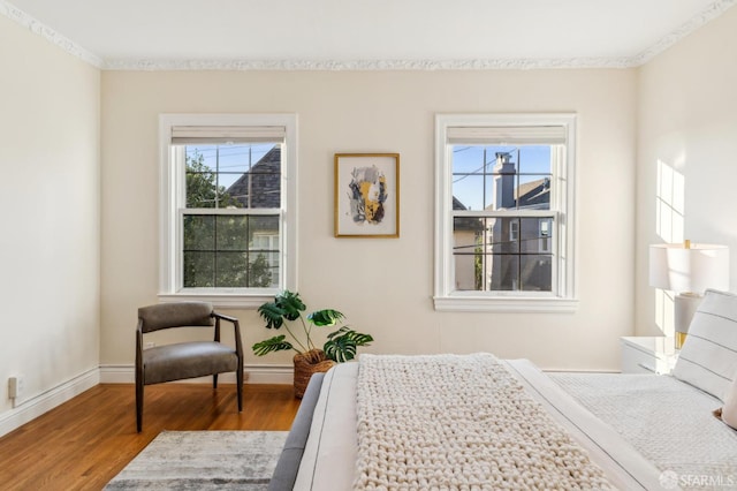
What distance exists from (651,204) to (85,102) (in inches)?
177

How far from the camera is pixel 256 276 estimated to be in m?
3.84

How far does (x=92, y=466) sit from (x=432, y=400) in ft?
6.74

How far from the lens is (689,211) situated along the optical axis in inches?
117

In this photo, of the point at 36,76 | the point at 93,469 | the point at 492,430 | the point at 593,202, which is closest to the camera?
the point at 492,430

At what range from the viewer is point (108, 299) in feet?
12.2

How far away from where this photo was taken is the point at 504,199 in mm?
3752

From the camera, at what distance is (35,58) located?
3012mm

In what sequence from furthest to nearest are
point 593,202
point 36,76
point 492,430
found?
1. point 593,202
2. point 36,76
3. point 492,430

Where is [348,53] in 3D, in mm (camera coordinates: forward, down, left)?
(3480, -1510, 159)

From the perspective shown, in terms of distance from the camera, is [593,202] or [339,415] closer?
[339,415]

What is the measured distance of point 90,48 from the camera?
11.2 feet

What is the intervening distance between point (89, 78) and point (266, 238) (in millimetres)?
1884

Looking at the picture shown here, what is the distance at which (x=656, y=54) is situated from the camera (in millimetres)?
3328

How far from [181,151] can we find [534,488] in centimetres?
368

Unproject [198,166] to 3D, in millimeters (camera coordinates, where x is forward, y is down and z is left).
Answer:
(3824, -682, 1470)

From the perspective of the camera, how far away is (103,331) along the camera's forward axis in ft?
12.2

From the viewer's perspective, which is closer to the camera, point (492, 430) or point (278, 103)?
point (492, 430)

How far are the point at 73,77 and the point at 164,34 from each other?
85cm

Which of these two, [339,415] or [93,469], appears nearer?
[339,415]

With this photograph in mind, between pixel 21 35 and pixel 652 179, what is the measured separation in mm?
4568

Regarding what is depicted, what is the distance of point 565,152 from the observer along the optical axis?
363 centimetres

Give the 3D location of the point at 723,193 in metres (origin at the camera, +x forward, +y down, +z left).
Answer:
(2.68, -0.32, -2.15)
